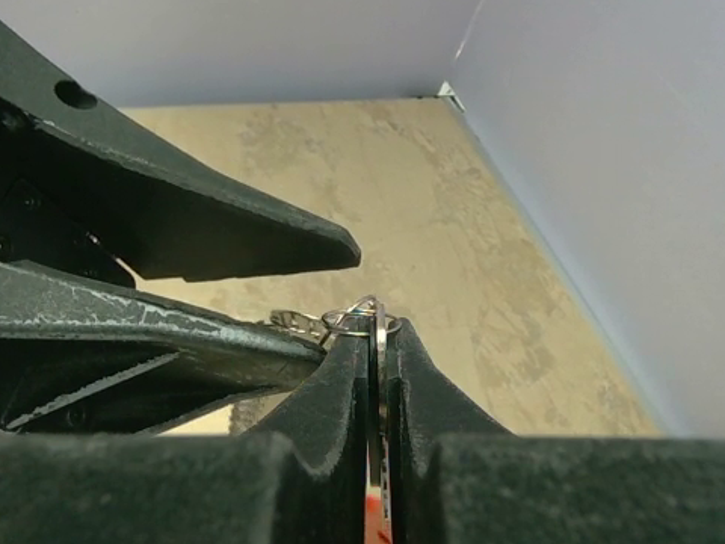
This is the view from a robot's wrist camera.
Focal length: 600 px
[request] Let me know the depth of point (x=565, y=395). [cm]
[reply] The depth is 63.0cm.
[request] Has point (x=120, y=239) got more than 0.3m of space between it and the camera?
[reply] no
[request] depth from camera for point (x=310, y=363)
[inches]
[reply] 5.5in.
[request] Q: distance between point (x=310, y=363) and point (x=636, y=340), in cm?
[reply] About 64.6cm.
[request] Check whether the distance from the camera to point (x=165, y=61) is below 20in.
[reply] no
